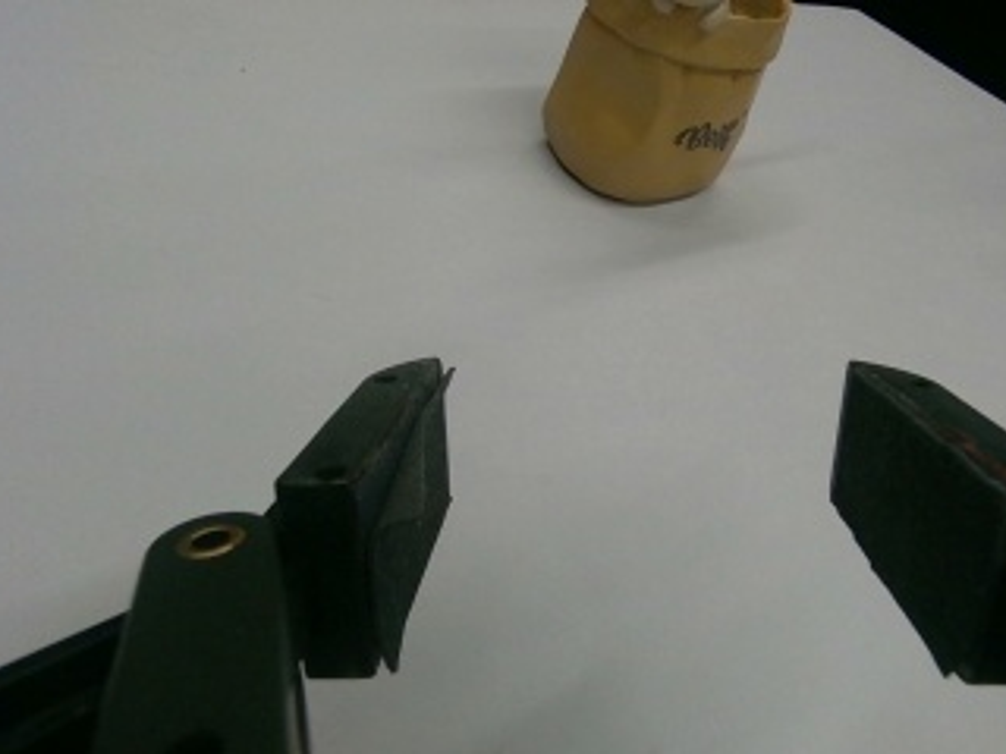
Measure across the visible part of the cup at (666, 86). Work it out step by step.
Real span ≈ 7.5 cm
Opposite edges: (571, 46), (745, 119)
Apparent span = √((745 − 571)² + (119 − 46)²) = 189 px
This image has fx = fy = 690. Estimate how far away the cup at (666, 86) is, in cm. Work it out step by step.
Depth = focal length × real span / apparent span = 690 × 7.5 / 189 = 27.4 cm
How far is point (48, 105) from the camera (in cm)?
23.2
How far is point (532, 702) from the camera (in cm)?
14.3
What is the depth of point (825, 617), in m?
0.176
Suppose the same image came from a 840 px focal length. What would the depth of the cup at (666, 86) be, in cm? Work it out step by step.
Depth = focal length × real span / apparent span = 840 × 7.5 / 189 = 33.3 cm
